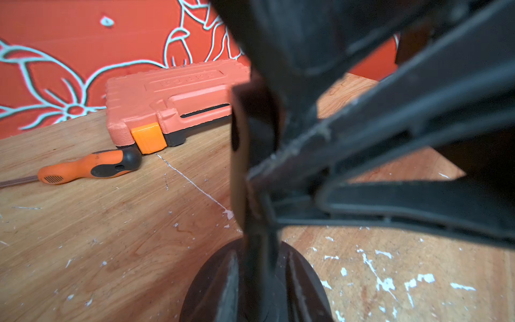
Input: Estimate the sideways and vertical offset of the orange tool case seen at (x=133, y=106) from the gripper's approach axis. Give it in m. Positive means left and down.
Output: (+0.187, -0.029)
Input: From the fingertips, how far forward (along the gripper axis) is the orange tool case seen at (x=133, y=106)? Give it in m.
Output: 0.206
